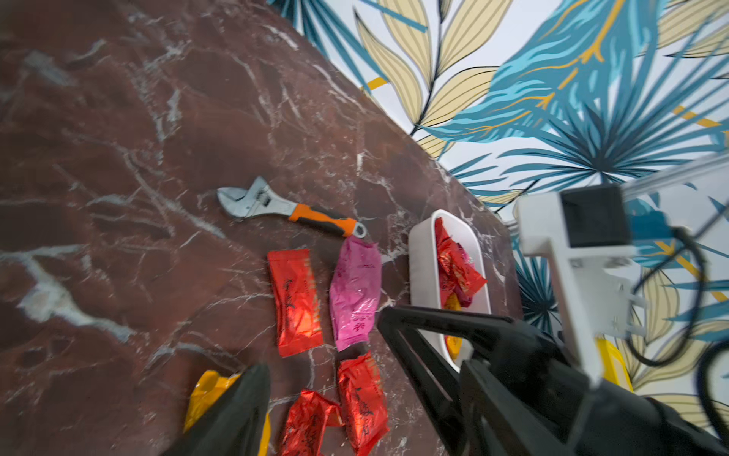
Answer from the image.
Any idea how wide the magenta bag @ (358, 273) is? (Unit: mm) 63 mm
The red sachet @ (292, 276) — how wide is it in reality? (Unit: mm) 49 mm
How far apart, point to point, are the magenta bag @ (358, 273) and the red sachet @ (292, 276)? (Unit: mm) 81 mm
